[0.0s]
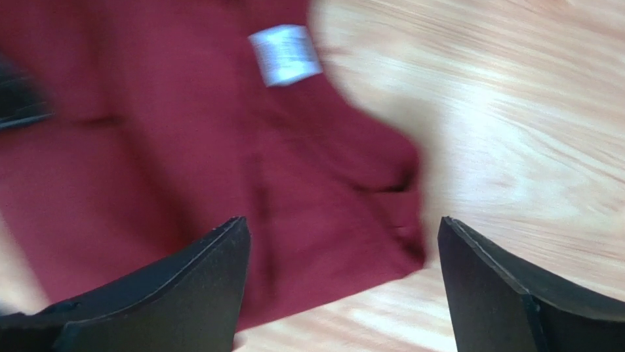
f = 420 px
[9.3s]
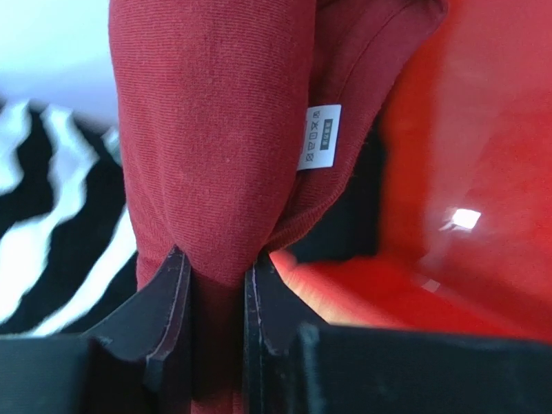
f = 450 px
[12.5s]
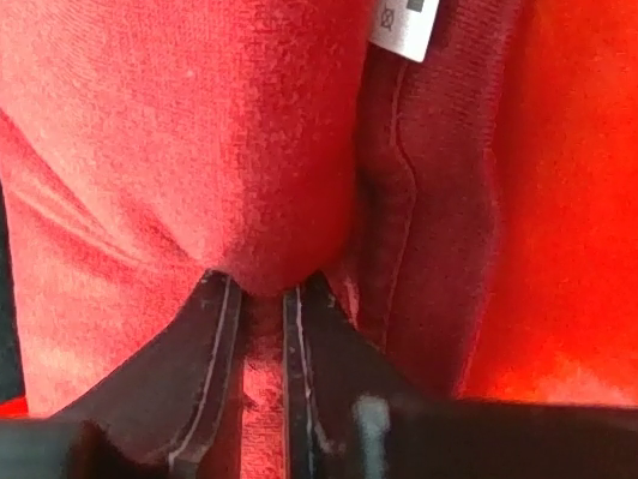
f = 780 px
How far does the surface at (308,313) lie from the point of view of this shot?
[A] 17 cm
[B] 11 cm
B
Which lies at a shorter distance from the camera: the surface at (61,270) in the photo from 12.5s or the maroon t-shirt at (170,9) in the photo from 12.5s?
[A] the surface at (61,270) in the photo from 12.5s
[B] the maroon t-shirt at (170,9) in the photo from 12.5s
B
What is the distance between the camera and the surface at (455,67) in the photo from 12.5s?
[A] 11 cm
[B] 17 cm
A
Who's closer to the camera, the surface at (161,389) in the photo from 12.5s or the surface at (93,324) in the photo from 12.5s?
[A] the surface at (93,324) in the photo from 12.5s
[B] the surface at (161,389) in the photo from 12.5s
B
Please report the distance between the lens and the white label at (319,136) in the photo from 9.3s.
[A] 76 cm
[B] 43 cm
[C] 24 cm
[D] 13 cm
D
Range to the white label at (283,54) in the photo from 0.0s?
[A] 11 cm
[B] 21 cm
B
